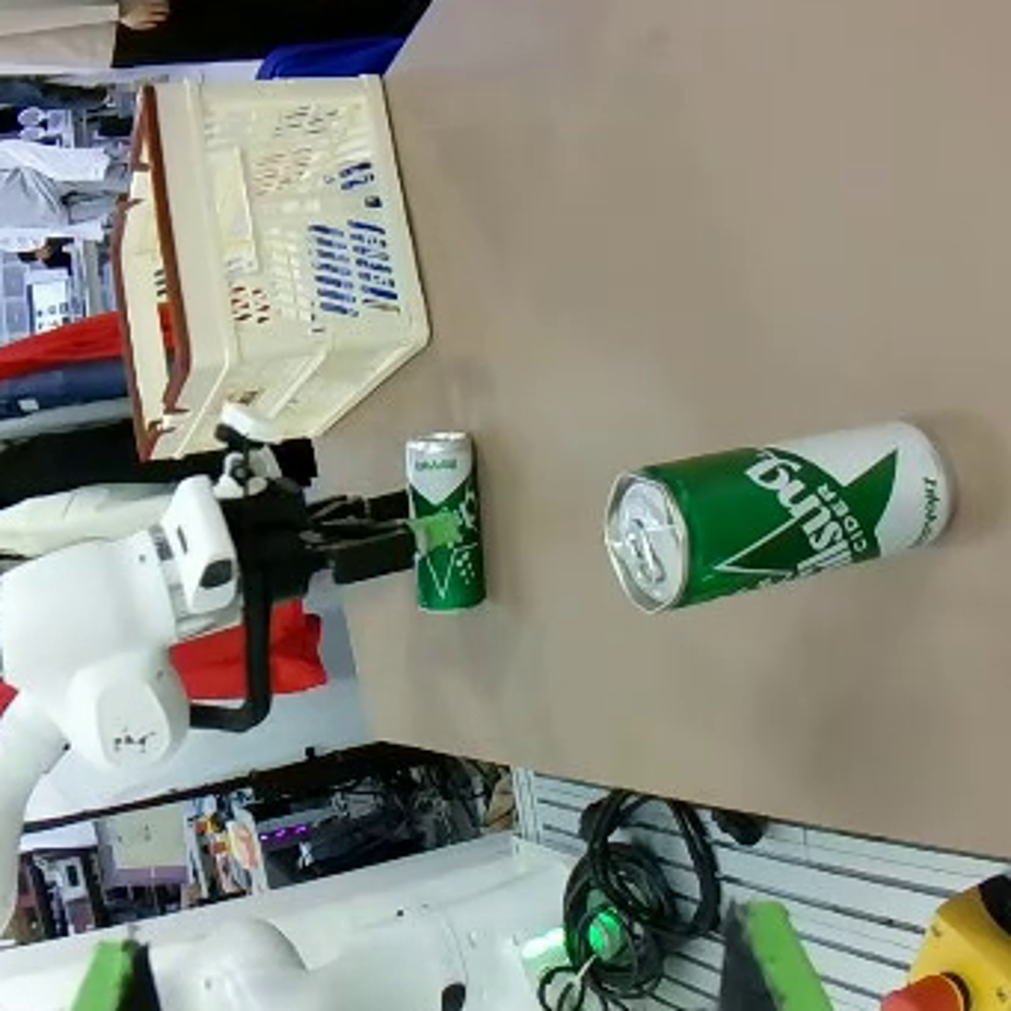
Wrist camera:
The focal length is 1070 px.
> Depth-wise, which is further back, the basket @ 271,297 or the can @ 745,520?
The basket.
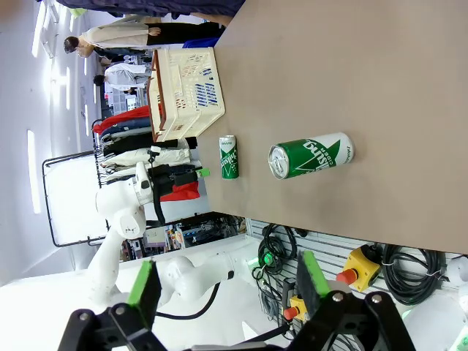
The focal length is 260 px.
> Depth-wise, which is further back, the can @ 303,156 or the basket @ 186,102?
The basket.
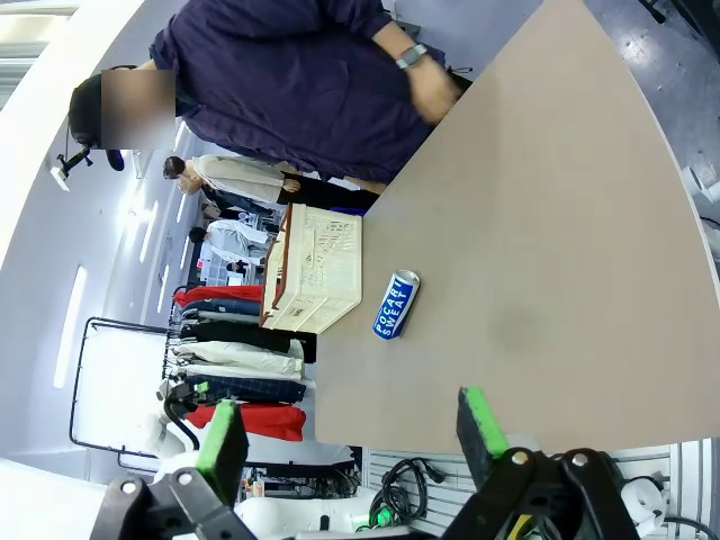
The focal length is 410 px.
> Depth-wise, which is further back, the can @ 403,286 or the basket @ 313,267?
The basket.
